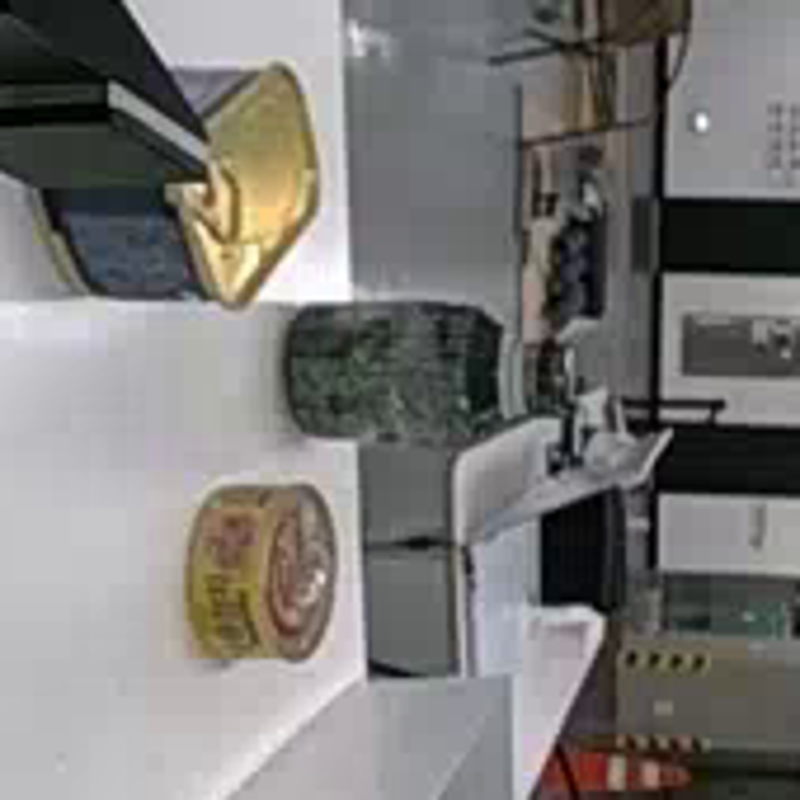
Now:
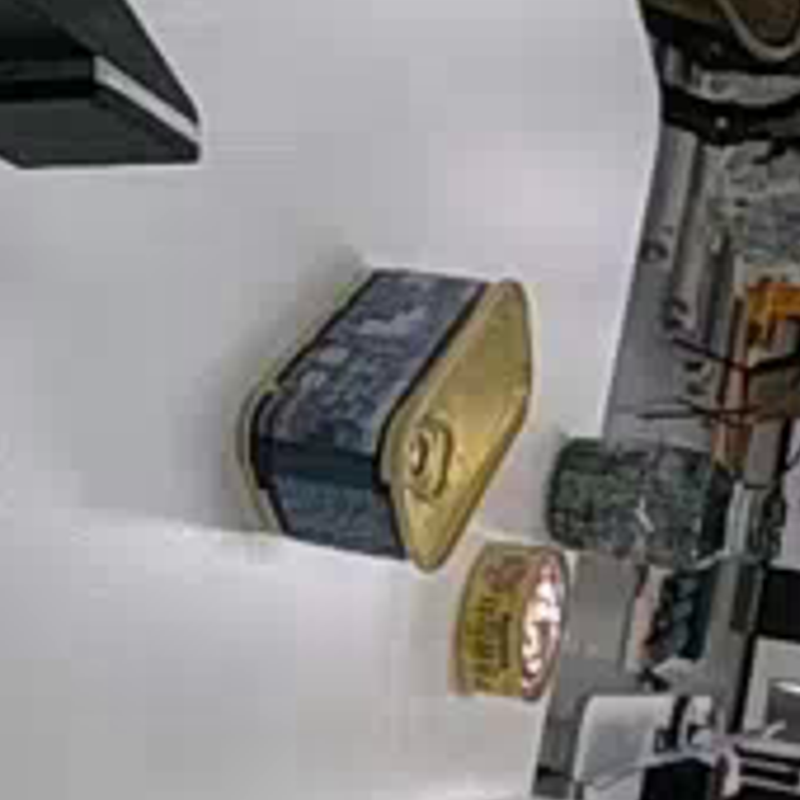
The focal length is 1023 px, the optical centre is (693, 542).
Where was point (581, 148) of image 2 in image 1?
out of view
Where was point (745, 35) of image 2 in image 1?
out of view
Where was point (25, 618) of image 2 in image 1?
out of view
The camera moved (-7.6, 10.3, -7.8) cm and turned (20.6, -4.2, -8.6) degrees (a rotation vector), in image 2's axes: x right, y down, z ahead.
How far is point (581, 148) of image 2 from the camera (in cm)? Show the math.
Same point in image 1: out of view, so can't triangulate
Depth ~ 52.9 cm
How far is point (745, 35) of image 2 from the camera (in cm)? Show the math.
Same point in image 1: out of view, so can't triangulate
Depth ~ 168.6 cm
